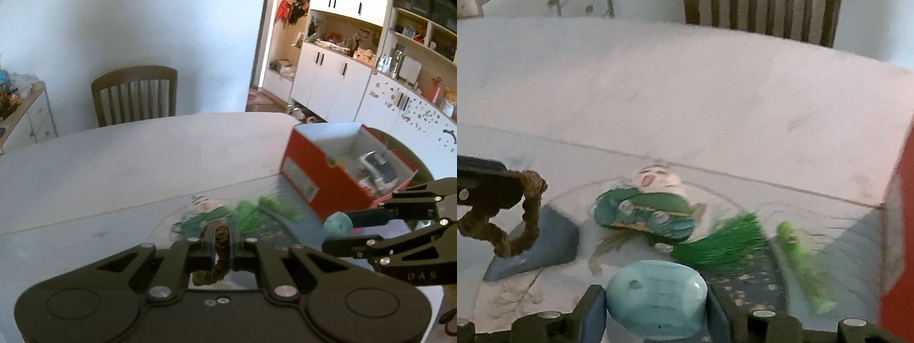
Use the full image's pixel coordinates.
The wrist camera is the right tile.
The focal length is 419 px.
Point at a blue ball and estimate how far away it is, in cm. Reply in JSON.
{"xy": [657, 298], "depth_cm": 13.6}
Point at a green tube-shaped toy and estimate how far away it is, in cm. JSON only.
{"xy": [802, 268], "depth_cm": 29.9}
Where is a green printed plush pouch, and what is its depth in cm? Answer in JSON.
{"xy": [652, 209], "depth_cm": 32.3}
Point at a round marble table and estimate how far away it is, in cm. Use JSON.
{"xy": [660, 92], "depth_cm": 49.6}
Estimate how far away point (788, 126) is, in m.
0.434
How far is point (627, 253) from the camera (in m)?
0.340
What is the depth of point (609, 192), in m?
0.340
